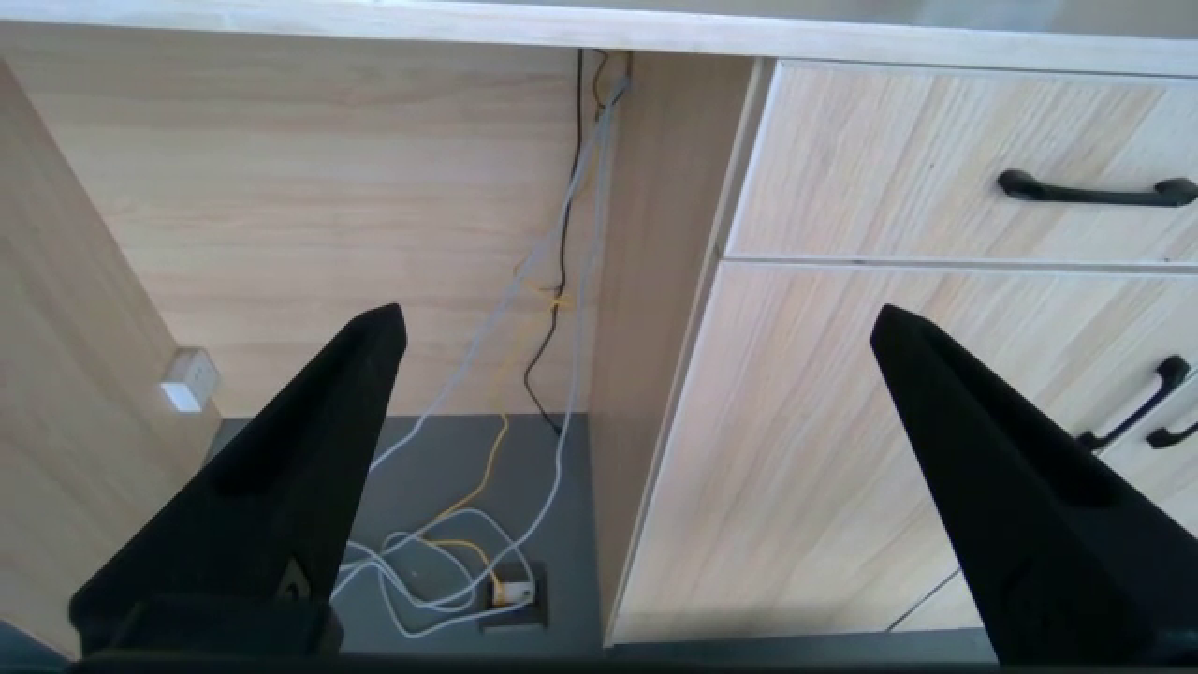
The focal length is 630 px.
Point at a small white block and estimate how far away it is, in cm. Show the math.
Pixel: (189, 384)
Edges: (176, 409), (205, 351)
Span in pixels = sqrt((205 - 176)**2 + (409 - 351)**2) = 65 px
True span ~ 11.3 cm
Depth = focal length * true span / span in pixels = 630 * 11.3 / 65 = 109.5 cm
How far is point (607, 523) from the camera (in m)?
0.966
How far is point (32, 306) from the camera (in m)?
0.815
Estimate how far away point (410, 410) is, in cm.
131.3
